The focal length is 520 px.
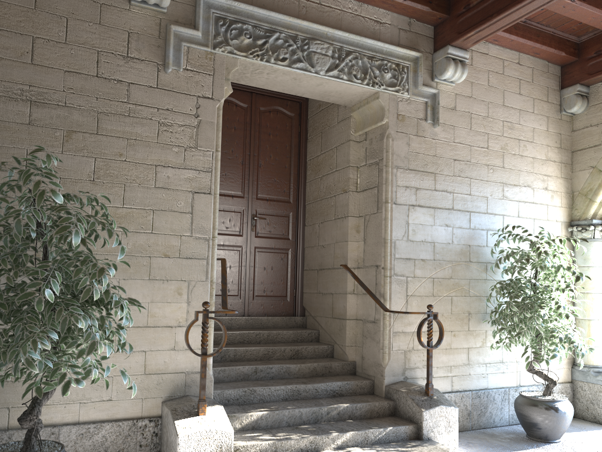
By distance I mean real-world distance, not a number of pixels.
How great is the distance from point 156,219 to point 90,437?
126 centimetres

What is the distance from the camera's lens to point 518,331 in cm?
376

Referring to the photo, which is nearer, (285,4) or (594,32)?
(285,4)

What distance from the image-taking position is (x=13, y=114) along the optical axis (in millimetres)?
2780

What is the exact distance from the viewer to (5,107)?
2764mm

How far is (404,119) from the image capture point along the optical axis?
12.9 ft

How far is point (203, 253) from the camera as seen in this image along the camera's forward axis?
320 cm

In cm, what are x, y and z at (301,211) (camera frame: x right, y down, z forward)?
(1, -36, 482)

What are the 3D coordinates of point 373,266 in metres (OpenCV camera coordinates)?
(0.55, 0.12, 3.94)

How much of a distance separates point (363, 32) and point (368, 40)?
9 centimetres

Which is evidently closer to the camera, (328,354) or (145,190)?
(145,190)

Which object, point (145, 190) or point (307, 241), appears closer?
point (145, 190)

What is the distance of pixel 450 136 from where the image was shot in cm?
414

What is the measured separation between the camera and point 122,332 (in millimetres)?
2316

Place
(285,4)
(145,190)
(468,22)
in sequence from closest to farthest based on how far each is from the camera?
(145,190) < (285,4) < (468,22)

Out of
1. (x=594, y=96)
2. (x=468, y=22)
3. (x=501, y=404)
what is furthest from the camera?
(x=594, y=96)

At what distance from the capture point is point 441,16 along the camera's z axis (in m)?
3.95

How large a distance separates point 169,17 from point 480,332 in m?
3.21

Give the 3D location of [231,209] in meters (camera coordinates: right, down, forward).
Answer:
(-0.61, -0.35, 4.56)

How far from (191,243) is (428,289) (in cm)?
185

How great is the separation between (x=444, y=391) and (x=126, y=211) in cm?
265

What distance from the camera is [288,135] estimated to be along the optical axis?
4840mm

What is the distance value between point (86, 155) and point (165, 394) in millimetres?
1446
